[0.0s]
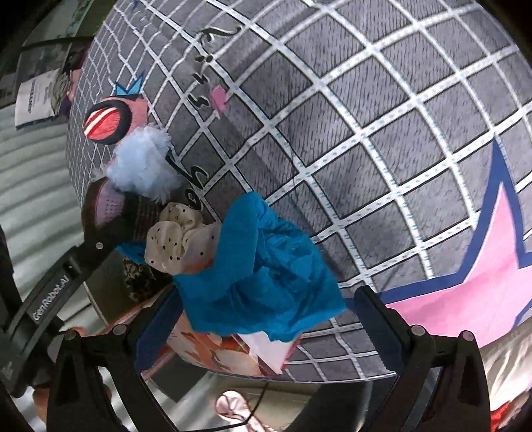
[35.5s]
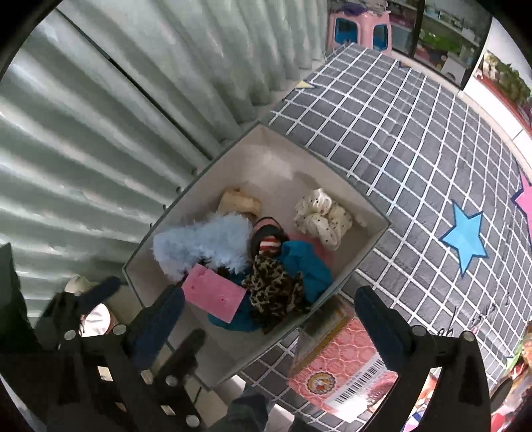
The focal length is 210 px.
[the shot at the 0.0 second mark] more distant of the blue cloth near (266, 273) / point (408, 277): Point (408, 277)
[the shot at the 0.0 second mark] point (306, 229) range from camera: 5.4 inches
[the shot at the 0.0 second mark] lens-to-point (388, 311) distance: 3.0 inches
